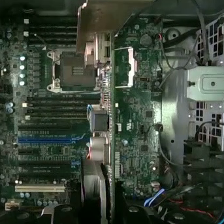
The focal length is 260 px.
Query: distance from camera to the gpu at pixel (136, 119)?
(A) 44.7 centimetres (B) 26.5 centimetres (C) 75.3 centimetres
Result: (A) 44.7 centimetres
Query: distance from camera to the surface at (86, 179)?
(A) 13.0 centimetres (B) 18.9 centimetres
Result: (A) 13.0 centimetres
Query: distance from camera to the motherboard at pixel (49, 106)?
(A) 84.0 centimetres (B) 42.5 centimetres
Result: (B) 42.5 centimetres
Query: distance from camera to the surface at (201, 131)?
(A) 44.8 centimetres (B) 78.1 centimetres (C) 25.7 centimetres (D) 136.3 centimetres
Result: (A) 44.8 centimetres
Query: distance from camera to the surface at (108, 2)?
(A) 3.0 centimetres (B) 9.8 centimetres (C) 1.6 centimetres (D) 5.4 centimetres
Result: (B) 9.8 centimetres
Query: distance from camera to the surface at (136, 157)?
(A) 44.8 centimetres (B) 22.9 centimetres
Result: (A) 44.8 centimetres
